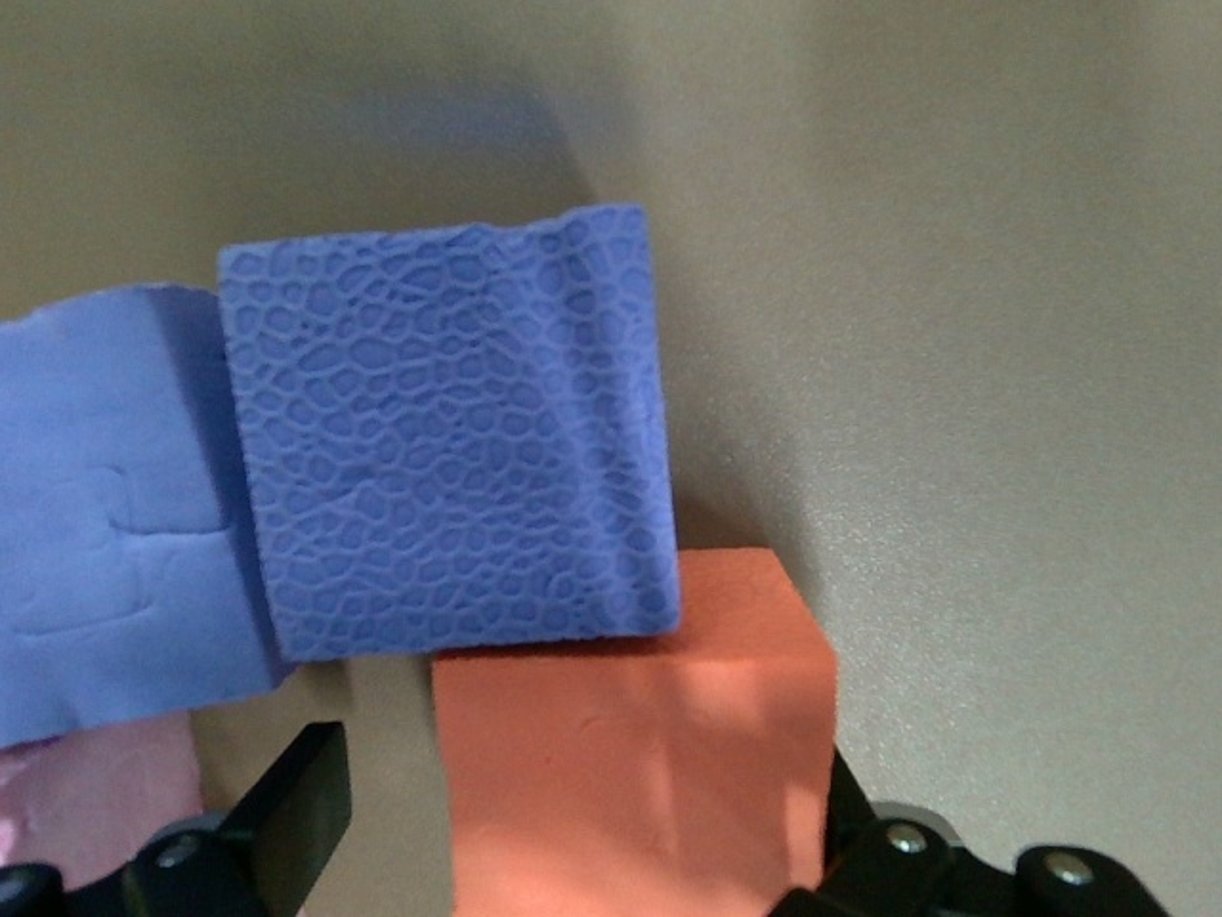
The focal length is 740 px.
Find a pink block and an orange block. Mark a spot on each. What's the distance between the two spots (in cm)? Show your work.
Pink block: pixel (86, 797), depth: about 13.3 cm
Orange block: pixel (634, 778), depth: about 11.0 cm
Offset in the image plane: about 10.0 cm
Depth offset = 13.3 - 11.0 = 2.3 cm
Total distance = sqrt(offset in the image plane^2 + depth offset^2) = sqrt(10.0^2 + 2.3^2) = 10.3 cm
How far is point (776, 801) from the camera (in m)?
0.110
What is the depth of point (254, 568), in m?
0.107
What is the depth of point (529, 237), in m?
0.096
